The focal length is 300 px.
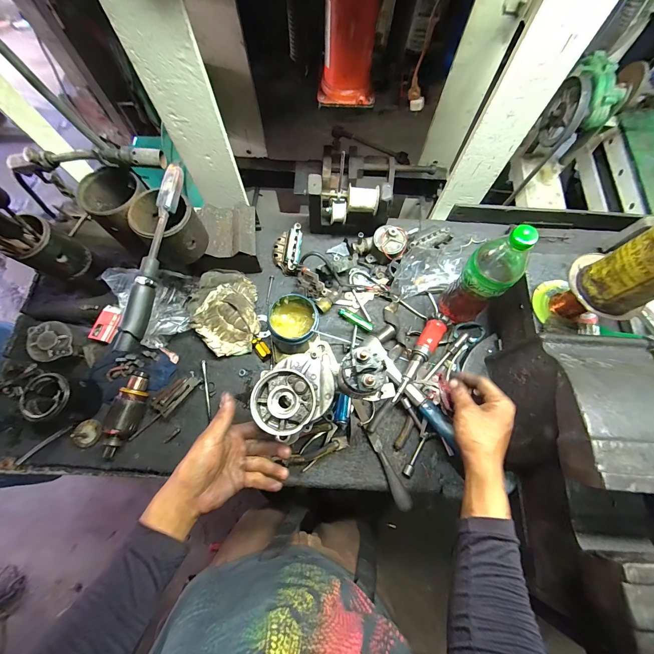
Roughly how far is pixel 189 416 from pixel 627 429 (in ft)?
2.116

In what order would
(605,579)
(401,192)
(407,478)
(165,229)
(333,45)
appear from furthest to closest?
(401,192) → (333,45) → (407,478) → (165,229) → (605,579)

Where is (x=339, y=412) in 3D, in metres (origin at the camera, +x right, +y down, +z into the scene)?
(0.023, 0.155, 0.534)

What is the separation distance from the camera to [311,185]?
1.804 ft

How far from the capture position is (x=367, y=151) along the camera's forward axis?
4.110 ft

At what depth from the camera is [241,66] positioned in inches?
31.06

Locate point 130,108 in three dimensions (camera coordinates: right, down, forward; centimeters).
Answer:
(-112.7, -125.3, 170.1)

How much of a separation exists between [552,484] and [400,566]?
1.094 metres

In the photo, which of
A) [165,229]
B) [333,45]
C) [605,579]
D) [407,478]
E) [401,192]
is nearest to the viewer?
[605,579]

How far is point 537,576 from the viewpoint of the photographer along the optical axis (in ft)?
1.443

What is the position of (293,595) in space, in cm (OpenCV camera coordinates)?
(-3.4, 27.1, 29.9)

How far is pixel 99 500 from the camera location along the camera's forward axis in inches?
50.81

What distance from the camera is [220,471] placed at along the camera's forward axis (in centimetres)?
38.1

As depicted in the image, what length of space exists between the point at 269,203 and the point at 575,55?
1.011 m

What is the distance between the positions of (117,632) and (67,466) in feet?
1.247

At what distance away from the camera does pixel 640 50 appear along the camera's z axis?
120.5cm

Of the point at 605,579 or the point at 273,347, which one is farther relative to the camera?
the point at 273,347

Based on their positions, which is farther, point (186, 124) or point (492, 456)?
point (186, 124)

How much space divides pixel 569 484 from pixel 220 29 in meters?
1.140

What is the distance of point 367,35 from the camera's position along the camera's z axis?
57.8cm

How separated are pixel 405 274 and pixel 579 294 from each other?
10.91 inches

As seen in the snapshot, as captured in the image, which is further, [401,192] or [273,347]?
[401,192]

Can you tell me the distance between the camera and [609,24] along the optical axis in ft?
3.513
